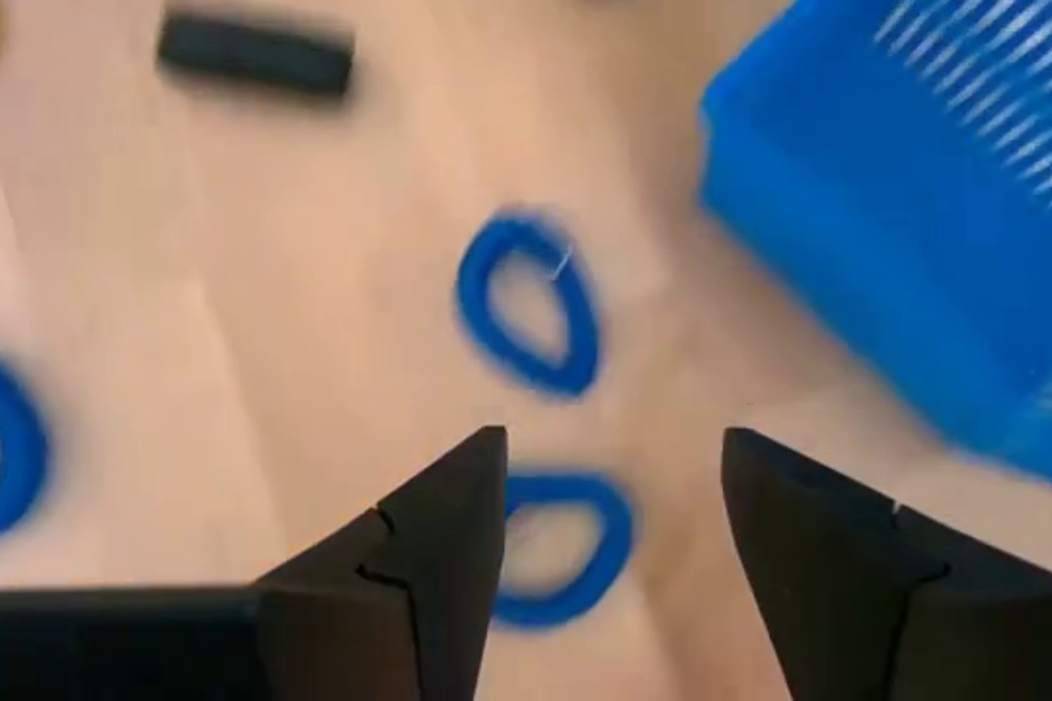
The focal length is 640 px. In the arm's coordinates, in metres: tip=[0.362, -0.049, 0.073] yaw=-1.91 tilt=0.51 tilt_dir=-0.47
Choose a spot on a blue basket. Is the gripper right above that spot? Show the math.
Blue basket: at (949, 168)
Spot straight below the gripper: (578, 449)
Error right in the picture ≈ 0.129 m
Error up in the picture ≈ 0.097 m
Picture right, in the arm's axes = (cos(yaw), sin(yaw)) = (cos(-1.91), sin(-1.91)) = (-0.333, -0.943)
Picture up, in the arm's axes = (-sin(yaw), cos(yaw)) = (0.943, -0.333)
Move = error right · picture right + error up · picture up = 0.129 · (-0.333, -0.943) + 0.097 · (0.943, -0.333) = (0.049, -0.154) m
Goal = tip + move = (0.362, -0.049) + (0.049, -0.154) = (0.411, -0.203) m
Length of the move = √(0.049² + (-0.154)²) = 0.162 m
Lined up (within 0.02 m)? 0.162 ≥ 0.02, so no
